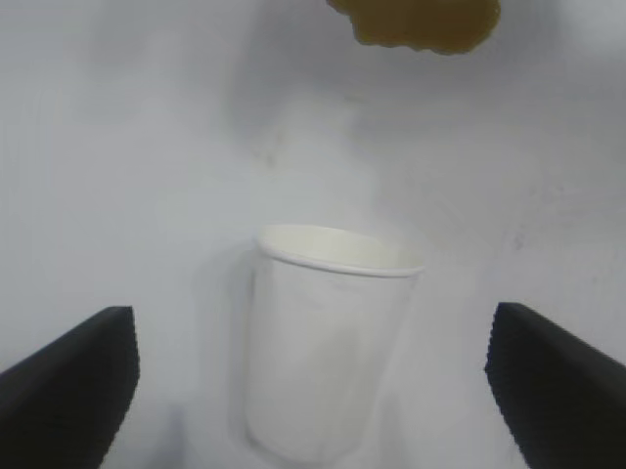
* **the point at (313,20) range from camera:** 0.230 metres.
* **depth at the point at (331,111):** 0.227 metres.
* **measured depth of the point at (606,199):** 0.202 metres.
* **the point at (313,20) / the point at (459,204) distance:** 0.106 metres.
* **camera depth of the point at (459,204):** 0.214 metres.
* **viewer distance to the point at (588,185):** 0.204 metres.
* **Distance (the point at (331,111), the point at (335,183)):** 0.032 metres.
* **depth to the point at (371,224):** 0.222 metres.
